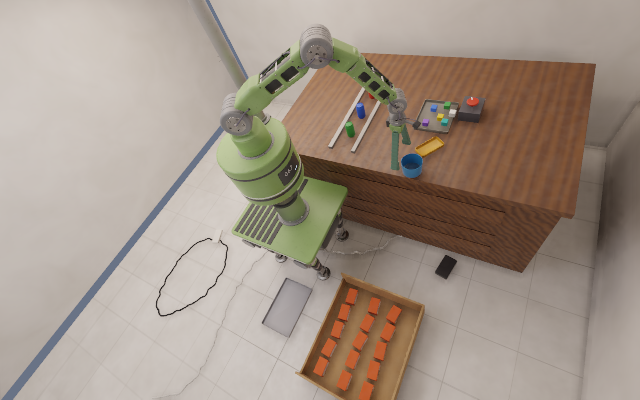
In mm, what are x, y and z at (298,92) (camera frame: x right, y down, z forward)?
(-211, -1054, 3118)

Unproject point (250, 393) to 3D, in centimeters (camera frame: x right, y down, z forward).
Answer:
(-41.4, 115.3, 189.5)

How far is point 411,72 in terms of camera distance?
1950 millimetres

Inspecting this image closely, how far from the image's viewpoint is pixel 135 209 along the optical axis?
2.832m

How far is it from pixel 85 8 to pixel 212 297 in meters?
2.171

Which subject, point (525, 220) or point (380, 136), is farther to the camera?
point (380, 136)

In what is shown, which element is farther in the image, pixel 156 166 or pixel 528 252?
pixel 156 166

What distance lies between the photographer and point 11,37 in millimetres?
1885

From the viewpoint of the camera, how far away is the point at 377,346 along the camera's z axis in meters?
1.805

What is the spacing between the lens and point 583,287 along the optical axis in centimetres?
175.2

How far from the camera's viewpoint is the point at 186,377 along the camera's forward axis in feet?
6.711

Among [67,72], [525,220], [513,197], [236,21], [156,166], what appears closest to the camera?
[513,197]

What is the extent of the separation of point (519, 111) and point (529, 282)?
0.975 m

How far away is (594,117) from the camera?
2.029 metres

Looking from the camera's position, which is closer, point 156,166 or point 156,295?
point 156,295

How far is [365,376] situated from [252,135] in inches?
56.74

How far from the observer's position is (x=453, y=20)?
1932 millimetres

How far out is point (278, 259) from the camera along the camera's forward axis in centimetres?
231.8

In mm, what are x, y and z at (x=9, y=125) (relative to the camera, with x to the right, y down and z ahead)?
(-1927, -462, 1974)

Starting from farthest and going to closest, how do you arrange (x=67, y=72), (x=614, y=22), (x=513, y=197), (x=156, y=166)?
(x=156, y=166), (x=67, y=72), (x=614, y=22), (x=513, y=197)

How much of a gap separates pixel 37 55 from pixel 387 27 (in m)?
2.259

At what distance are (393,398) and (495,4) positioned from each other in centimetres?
216.4

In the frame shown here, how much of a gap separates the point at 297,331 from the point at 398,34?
2.080m
